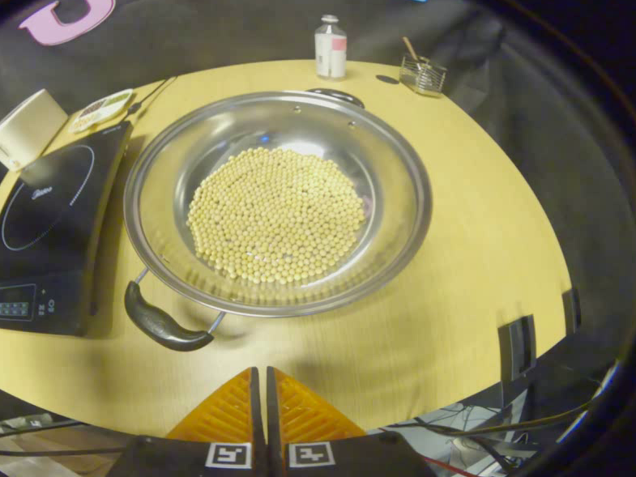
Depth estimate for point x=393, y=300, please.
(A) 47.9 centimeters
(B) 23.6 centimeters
B
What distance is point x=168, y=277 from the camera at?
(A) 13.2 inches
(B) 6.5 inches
B
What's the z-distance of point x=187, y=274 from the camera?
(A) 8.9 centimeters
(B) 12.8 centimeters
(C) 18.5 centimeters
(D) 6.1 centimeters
C
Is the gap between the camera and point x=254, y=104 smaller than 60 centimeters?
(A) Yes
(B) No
A
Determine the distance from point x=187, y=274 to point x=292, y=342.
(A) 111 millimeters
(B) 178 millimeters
A
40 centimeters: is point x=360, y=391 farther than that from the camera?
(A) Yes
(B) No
B
